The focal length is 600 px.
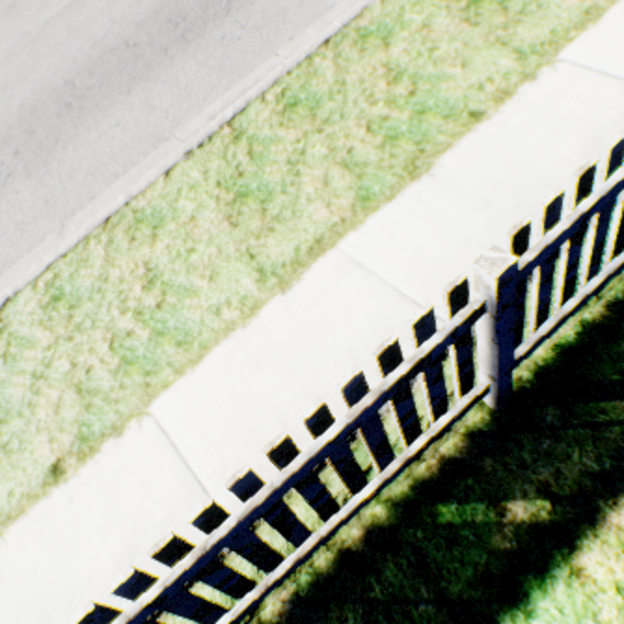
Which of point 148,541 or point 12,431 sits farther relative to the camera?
point 12,431

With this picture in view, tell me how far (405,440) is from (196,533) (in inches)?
53.3

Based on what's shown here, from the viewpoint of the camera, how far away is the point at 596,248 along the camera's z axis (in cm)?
330

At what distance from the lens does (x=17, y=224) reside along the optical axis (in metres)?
5.73

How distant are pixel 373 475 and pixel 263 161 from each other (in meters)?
2.87

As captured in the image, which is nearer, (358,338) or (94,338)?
(358,338)

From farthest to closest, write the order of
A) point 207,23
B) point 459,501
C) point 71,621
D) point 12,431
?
point 207,23, point 12,431, point 459,501, point 71,621

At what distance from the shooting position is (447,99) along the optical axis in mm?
4906

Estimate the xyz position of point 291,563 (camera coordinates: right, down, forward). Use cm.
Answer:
(-12, 129, 302)

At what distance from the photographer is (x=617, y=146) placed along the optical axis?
2738 millimetres

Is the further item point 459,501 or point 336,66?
point 336,66

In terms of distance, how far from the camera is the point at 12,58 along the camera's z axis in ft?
25.5

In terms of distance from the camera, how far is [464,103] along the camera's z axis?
4.84 metres

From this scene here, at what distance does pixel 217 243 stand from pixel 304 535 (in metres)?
2.48

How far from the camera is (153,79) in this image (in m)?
6.49

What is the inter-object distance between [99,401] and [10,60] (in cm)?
604

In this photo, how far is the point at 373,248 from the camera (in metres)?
4.28

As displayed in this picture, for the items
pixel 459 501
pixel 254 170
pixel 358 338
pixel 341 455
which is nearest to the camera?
pixel 341 455

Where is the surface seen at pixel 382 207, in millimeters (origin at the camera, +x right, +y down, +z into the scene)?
(481, -748, 4466)

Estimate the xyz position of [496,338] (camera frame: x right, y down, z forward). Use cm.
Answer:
(82, 13, 287)

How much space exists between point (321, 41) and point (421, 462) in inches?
164

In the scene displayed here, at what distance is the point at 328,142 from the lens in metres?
5.00

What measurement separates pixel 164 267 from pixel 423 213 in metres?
2.01
